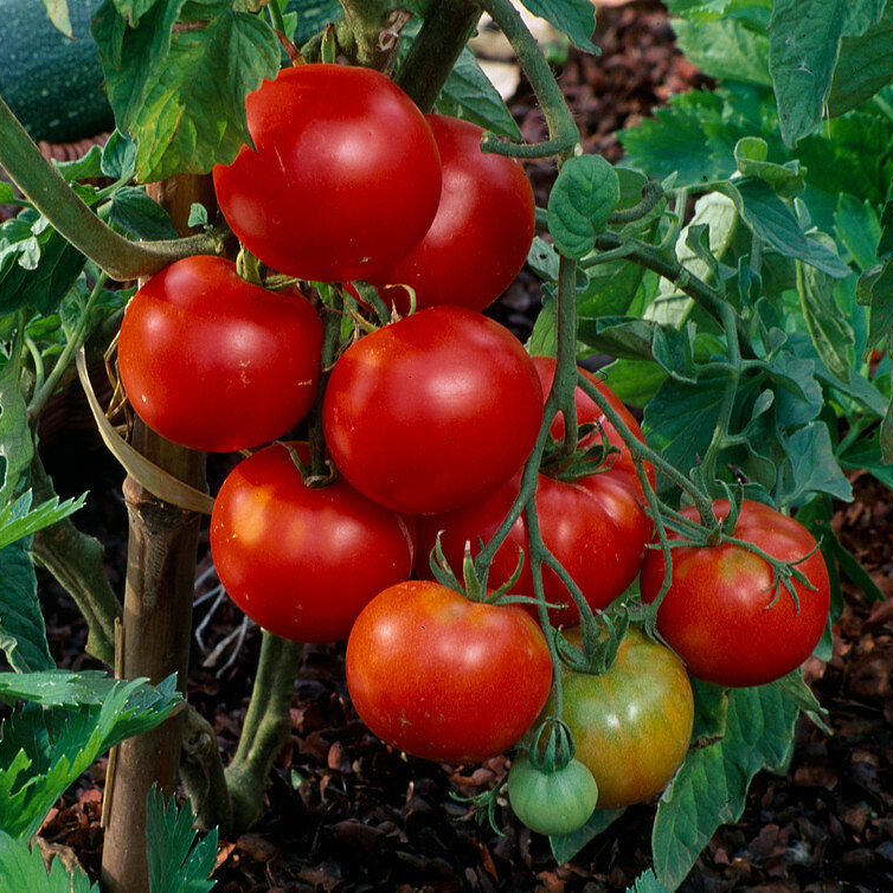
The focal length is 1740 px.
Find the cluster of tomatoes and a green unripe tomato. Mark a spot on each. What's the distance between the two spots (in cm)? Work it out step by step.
Cluster of tomatoes: at (430, 450), depth: about 52.5 cm
Green unripe tomato: at (551, 797), depth: about 54.6 cm
Gap in the image plane: about 11.6 cm
Depth gap = 54.6 - 52.5 = 2.1 cm
Total distance = sqrt(gap in the image plane^2 + depth gap^2) = sqrt(11.6^2 + 2.1^2) = 11.8 cm
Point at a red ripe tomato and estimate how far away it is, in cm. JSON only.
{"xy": [565, 525], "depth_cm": 56.0}
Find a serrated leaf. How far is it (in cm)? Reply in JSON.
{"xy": [42, 758], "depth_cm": 61.9}
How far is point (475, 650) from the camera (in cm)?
52.2
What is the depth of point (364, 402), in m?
0.53
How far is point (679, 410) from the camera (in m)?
0.68
